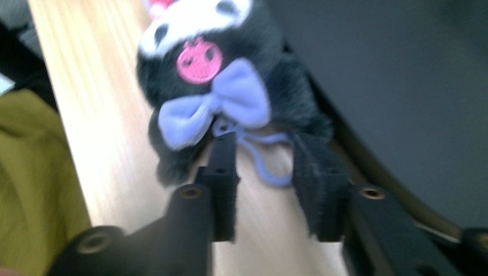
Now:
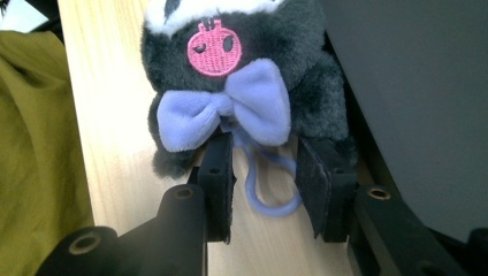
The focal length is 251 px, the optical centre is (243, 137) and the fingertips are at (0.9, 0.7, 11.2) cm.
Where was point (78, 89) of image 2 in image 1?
[69, 122]
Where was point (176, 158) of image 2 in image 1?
[178, 163]
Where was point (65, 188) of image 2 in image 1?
[55, 232]
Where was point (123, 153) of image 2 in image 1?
[123, 173]
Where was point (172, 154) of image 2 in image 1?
[174, 159]
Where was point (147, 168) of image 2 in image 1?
[149, 181]
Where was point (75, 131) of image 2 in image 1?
[63, 171]
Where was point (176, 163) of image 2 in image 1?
[179, 169]
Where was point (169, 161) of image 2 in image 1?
[172, 168]
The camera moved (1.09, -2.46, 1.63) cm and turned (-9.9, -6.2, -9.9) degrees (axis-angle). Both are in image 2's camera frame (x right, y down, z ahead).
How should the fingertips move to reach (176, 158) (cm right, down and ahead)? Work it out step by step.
Same point in image 1: (178, 163)
Lens distortion: small
Corrected for the turn = (178, 163) rotated by (9.9, 6.2, 9.9) degrees = (207, 111)
Shift in y = 111 − 158 = -47 px
Pixels from centre = 111 − 137 = -26 px
Depth = (focal length × move down − pixels from centre × move ahead) ÷ shift = (251 × (-2.46) − (-26) × 1.63) ÷ (-47) = (-617.46 − (-42.38)) ÷ (-47) = -575.08 ÷ (-47) = 12.2 cm
Right of the camera = (x − centre x) × depth ÷ focal length = (176 − 243) × 12.2 ÷ 251 = -3.3 cm
Down from the camera = (y − centre y) × depth ÷ focal length = (158 − 137) × 12.2 ÷ 251 = 1.0 cm
Offset = (right, down, depth) − fingertips = (-3.3, 1.0, 12.2) − (0.9, 0.7, 11.2) = (-4.2, 0.3, 1.0) cm
Between the fingers? maybe
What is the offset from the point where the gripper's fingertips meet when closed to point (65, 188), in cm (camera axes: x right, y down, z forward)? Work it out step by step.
Same point in image 1: (55, 232)
Lens distortion: small
Corrected for the turn = (55, 232) rotated by (9.9, 6.2, 9.9) degrees = (92, 153)
Shift in y = 153 − 188 = -35 px
Pixels from centre = 153 − 137 = 16 px
Depth = (focal length × move down − pixels from centre × move ahead) ÷ shift = (251 × (-2.46) − 16 × 1.63) ÷ (-35) = (-617.46 − 26.08) ÷ (-35) = -643.54 ÷ (-35) = 18.4 cm
Right of the camera ≈ -13.2 cm
Down from the camera ≈ 3.7 cm
Offset = (right, down, depth) − fingertips = (-13.2, 3.7, 18.4) − (0.9, 0.7, 11.2) = (-14.1, 3.0, 7.2) cm
Between the fingers? no
